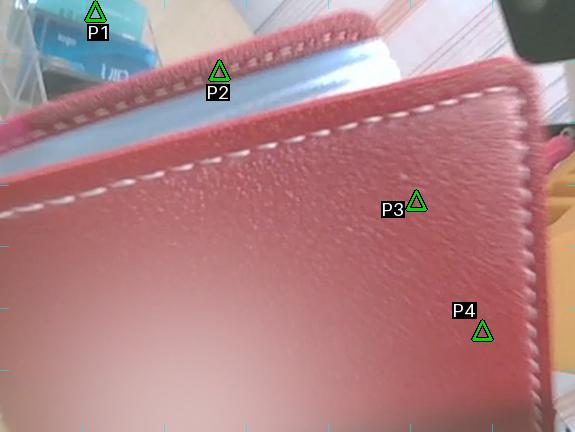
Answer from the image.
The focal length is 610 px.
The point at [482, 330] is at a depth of 7.2 cm.
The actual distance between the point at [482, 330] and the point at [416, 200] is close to 1.9 cm.
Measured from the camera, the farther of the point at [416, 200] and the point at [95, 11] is the point at [95, 11].
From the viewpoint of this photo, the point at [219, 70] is 6.9 cm away.
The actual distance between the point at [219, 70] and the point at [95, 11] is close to 39.8 cm.
